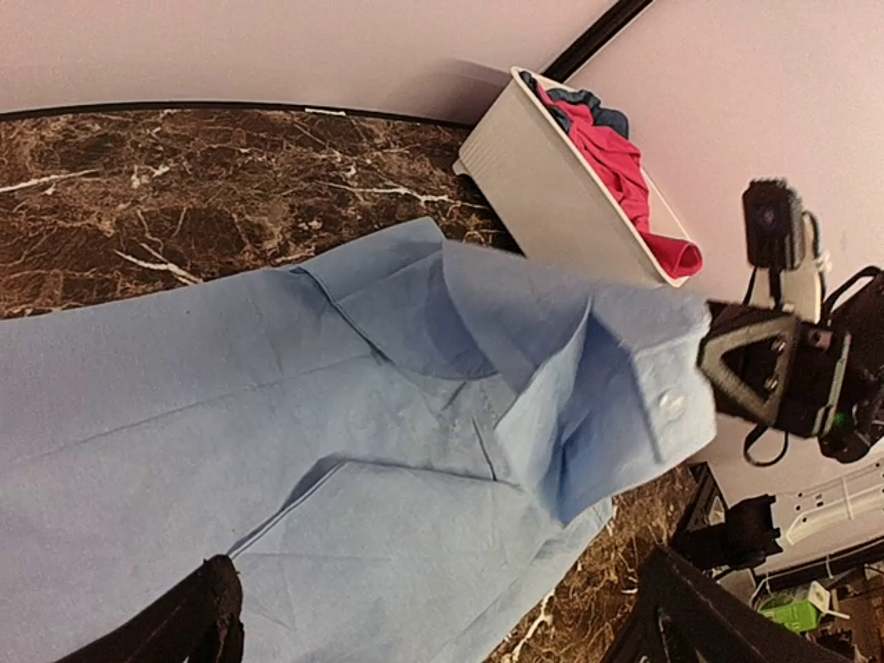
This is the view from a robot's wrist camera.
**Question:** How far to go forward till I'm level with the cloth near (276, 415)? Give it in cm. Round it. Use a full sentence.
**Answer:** The gripper's remaining advance to be level with the cloth near (276, 415) is 21 cm.

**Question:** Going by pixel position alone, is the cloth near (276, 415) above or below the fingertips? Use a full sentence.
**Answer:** The cloth near (276, 415) appears above the fingertips in the photo.

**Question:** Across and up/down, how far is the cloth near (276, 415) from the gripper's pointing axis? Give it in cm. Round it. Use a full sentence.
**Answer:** Aligning the claw with the cloth near (276, 415) in the tool frame takes 11 cm left and 10 cm down.

